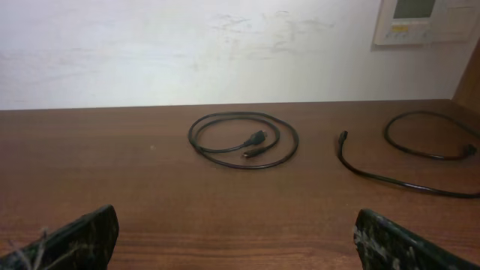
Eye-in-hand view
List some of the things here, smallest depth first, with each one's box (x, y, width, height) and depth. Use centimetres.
black cable: [383, 111, 97, 49]; 43.2 cm
white wall control panel: [374, 0, 106, 45]; 54.5 cm

